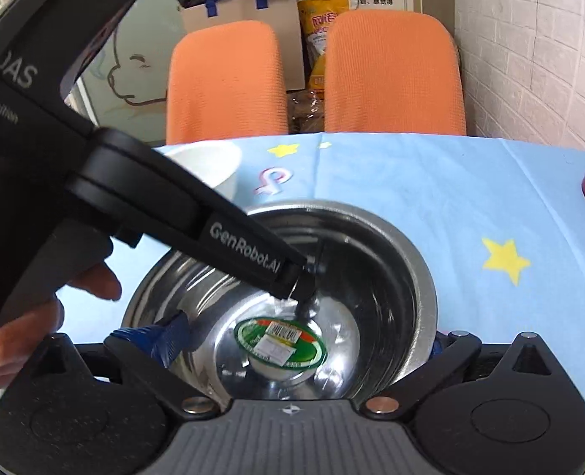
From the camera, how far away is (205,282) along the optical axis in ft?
0.54

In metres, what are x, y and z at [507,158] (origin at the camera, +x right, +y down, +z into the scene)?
(0.279, -0.103, 0.332)

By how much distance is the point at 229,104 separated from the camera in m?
0.79

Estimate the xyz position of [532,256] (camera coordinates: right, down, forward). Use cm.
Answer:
(21.4, 1.7, 22.1)

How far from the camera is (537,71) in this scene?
46.7 centimetres

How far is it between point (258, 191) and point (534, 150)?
0.39 meters

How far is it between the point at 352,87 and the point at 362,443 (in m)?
0.83

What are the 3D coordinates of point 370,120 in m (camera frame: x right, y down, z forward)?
(0.204, -0.307, 0.771)

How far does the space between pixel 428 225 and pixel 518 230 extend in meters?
0.10

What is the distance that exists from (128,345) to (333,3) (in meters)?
1.26

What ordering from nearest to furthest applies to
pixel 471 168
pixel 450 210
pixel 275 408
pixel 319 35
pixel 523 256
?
pixel 275 408, pixel 523 256, pixel 450 210, pixel 471 168, pixel 319 35

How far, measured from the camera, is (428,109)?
729 millimetres

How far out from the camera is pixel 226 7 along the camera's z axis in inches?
34.03

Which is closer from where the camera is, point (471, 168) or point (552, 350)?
point (552, 350)

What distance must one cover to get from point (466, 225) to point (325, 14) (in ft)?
3.46

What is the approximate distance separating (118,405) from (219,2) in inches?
46.92

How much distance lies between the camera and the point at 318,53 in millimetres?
1003

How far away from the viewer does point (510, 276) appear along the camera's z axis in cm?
21.2

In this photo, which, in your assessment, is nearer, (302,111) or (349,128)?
(349,128)

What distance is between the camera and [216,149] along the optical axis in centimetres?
33.3

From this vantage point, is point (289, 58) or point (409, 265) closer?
point (409, 265)

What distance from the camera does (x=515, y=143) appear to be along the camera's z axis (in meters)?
0.36

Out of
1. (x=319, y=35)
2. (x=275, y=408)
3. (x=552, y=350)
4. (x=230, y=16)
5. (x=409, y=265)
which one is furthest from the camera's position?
(x=319, y=35)
